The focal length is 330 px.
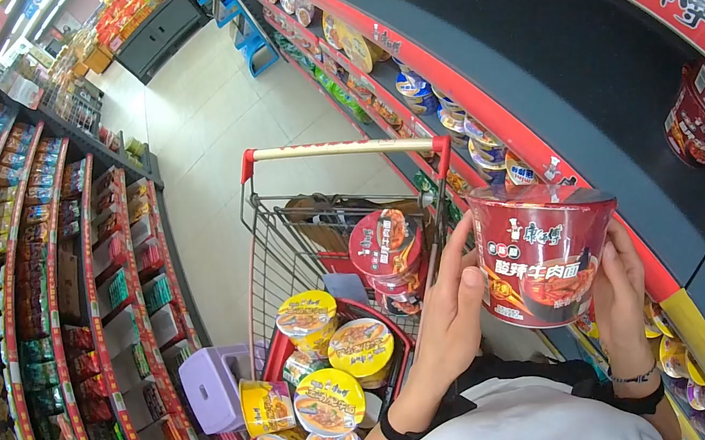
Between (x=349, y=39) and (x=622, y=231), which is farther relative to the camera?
(x=349, y=39)

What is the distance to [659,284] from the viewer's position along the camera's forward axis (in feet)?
0.835

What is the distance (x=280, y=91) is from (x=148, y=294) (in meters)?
1.436

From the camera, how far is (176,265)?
6.253 ft

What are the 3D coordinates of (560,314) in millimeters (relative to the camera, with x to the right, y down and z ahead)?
(177, 83, 237)

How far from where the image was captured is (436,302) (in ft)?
0.891

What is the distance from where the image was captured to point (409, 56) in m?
0.499

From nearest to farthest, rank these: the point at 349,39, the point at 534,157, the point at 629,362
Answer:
the point at 629,362 → the point at 534,157 → the point at 349,39

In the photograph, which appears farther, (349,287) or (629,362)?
(349,287)

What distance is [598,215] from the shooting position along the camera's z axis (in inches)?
7.63

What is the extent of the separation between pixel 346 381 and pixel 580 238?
48.9 cm

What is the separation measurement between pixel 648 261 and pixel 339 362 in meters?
0.552

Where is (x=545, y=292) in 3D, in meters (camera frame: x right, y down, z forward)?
(0.145, 0.055, 0.216)

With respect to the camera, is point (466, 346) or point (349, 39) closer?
point (466, 346)

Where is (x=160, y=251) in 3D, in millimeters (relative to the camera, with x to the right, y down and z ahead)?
(-1150, 173, 1722)

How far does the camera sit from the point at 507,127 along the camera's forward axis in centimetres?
39.2

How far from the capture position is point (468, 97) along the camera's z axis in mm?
431

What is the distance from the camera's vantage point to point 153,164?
2.046 meters

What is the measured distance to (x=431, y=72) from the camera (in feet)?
1.562

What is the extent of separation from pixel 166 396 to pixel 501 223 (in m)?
1.492

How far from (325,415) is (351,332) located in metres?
0.186

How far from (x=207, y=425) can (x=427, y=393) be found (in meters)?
1.195

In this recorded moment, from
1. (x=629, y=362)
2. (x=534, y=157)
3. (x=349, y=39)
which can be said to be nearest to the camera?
(x=629, y=362)
